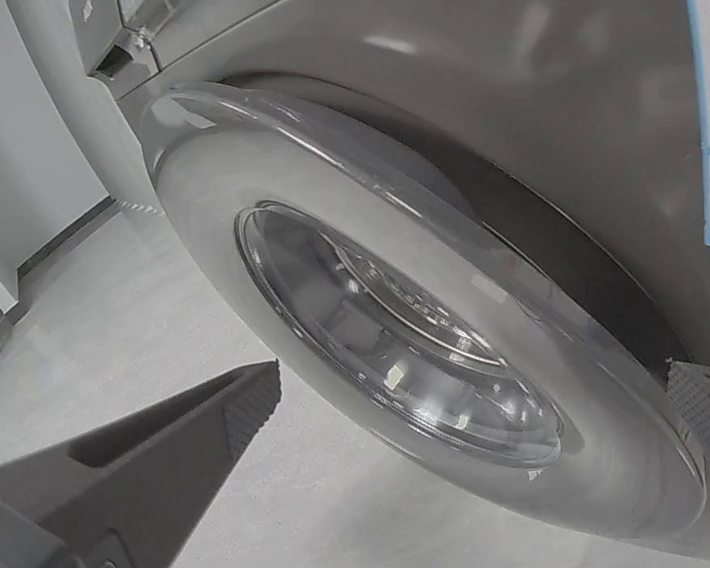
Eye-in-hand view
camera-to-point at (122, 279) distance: 216 centimetres.
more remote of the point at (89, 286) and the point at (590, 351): The point at (89, 286).
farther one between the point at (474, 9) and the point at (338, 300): The point at (338, 300).
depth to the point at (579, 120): 11 centimetres.
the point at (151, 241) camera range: 237 centimetres.
